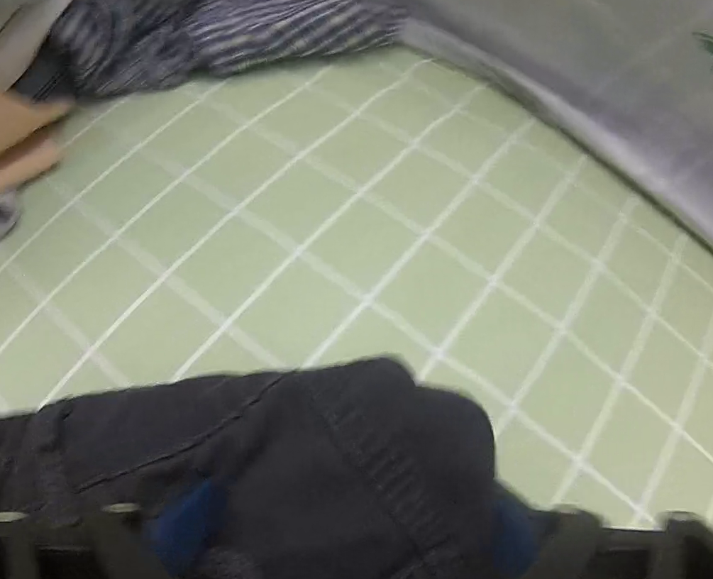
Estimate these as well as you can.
Tell me the distance from the camera to the spot at x=539, y=433. Report lengths in mm. 207
depth from camera for the spot at x=396, y=318
Report lengths in mm. 227
camera to the spot at x=180, y=62 distance pls
Report lengths in mm. 285
Compute the depth of the spot at x=29, y=134 in camera coordinates. Report lengths in mm. 239
